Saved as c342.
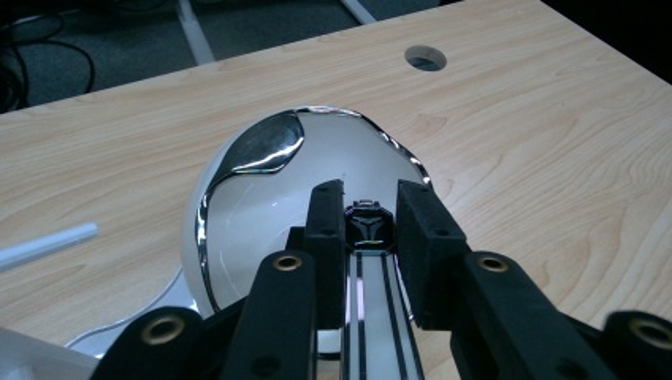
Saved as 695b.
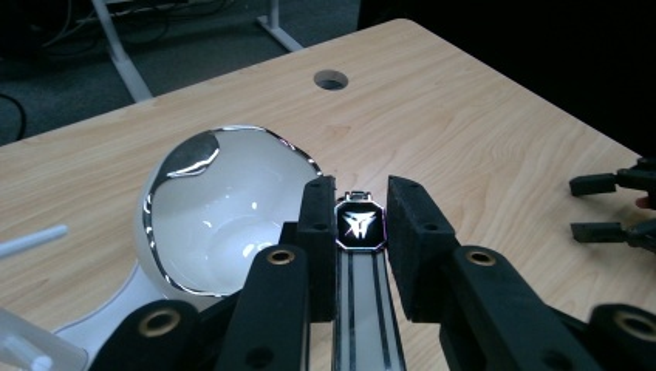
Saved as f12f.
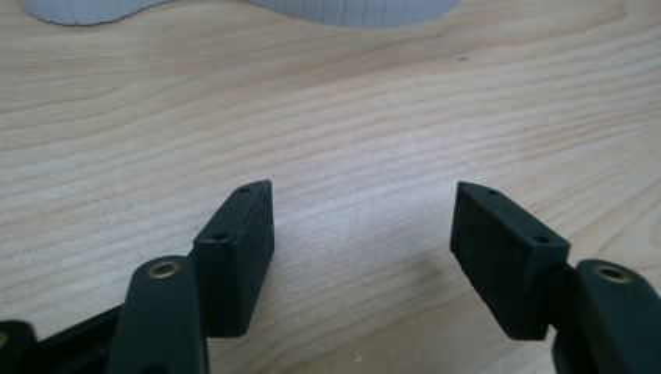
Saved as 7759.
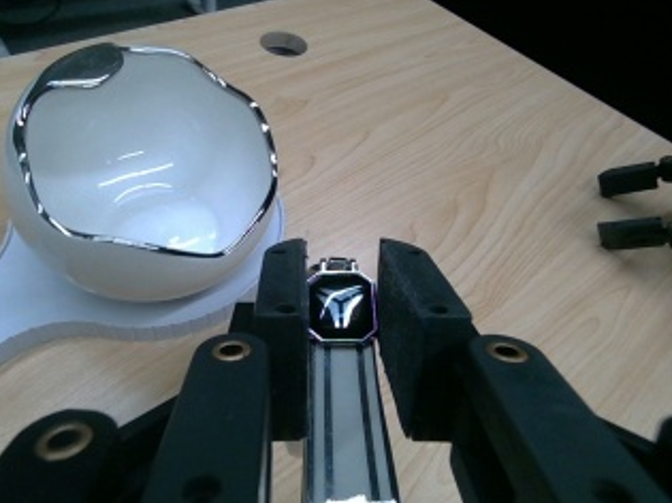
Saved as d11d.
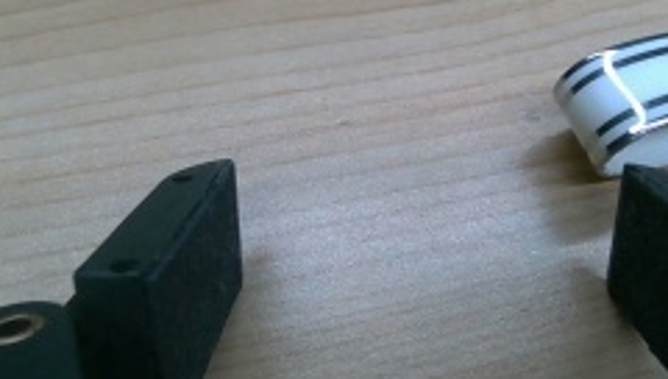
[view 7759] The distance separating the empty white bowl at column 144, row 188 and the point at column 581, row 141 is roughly 41.0 centimetres.
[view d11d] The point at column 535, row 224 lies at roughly 11.0 centimetres from the camera.
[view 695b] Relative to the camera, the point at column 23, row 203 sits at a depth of 30.6 centimetres.
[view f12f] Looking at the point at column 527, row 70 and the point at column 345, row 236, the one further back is the point at column 527, row 70.
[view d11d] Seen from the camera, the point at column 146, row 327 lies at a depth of 6.5 centimetres.
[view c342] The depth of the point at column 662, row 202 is 30.8 centimetres.
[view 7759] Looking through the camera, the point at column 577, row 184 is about 42.3 centimetres away.
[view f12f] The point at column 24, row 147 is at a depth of 11.7 centimetres.
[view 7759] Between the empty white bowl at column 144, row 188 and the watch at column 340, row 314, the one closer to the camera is the watch.
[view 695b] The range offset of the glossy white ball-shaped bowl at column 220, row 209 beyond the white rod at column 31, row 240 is 10.7 centimetres.
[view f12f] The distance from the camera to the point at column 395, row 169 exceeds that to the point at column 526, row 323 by 5.9 centimetres.
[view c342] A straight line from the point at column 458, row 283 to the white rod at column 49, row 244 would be 13.6 centimetres long.
